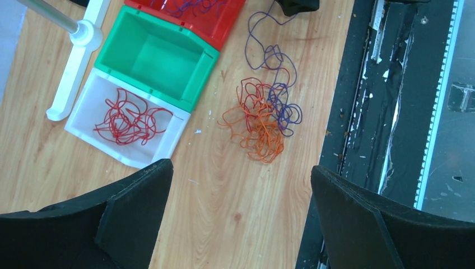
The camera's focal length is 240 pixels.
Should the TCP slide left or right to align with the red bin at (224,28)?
left
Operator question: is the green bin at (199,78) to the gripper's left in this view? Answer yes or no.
yes
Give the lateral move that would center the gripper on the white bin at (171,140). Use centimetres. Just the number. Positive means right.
-12.7
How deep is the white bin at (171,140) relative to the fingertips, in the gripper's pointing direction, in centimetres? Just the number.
18.4
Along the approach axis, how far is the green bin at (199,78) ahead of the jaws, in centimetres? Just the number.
26.8
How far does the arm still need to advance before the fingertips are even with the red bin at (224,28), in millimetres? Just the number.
339
